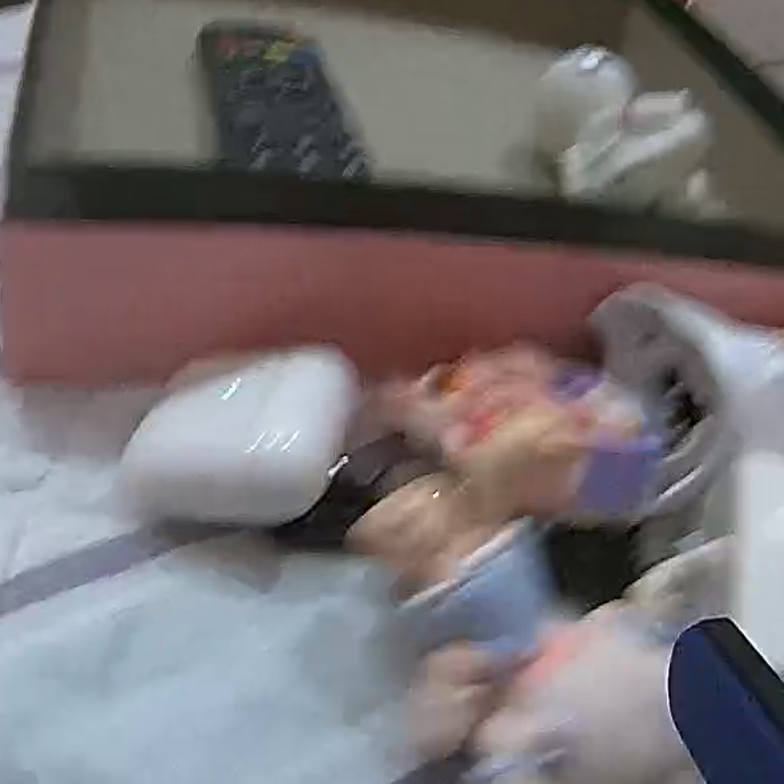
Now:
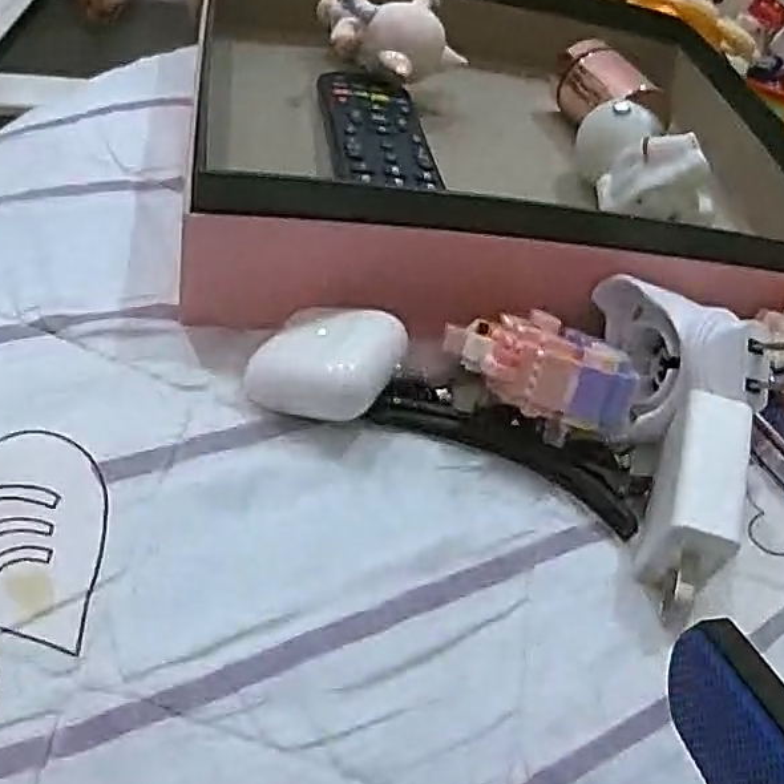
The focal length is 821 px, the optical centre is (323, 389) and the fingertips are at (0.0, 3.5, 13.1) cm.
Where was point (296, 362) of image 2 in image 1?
[201, 436]
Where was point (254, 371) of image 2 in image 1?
[138, 454]
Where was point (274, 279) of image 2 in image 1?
[144, 312]
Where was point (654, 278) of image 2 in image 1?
[661, 288]
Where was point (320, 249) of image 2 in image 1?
[211, 265]
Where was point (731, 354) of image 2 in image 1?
out of view
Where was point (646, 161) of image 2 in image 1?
[627, 129]
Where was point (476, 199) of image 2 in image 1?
[408, 190]
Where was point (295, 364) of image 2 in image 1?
[200, 440]
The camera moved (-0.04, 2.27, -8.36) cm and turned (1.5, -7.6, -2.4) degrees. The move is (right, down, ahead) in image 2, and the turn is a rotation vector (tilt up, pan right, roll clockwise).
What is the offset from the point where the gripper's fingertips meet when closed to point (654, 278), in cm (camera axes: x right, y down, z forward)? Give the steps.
Match in image 1: (661, 288)
Lens distortion: large, but it has little effect on this depth
Without the rotation = (661, 288) rotated by (-1.5, 7.6, 2.4) degrees = (799, 321)
Disparity in x = 799 - 654 = 145 px
Pixels from centre = 799 - 323 = 476 px
Depth = (focal length * move right - pixels from centre * move ahead) / disparity = (821 * (-0.04) - 476 * (-8.36)) / 145 = (-32.84 - (-3979.36)) / 145 = 3946.52 / 145 = 27.2 cm
Right of the camera: about 11.7 cm
Down from the camera: about -3.9 cm
Offset = (right, down, depth) - fingertips = (11.7, -3.9, 27.2) - (0.0, 3.5, 13.1) = (11.7, -7.4, 14.1) cm
Between the fingers? no
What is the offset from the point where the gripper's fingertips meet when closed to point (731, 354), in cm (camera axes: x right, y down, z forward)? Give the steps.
Match in image 1: out of view, so can't triangulate
Estimated depth: about 23.0 cm
Right of the camera: about 12.5 cm
Down from the camera: about -1.1 cm
Offset = (right, down, depth) - fingertips = (12.5, -1.1, 23.0) - (0.0, 3.5, 13.1) = (12.5, -4.6, 9.9) cm
Between the fingers? no
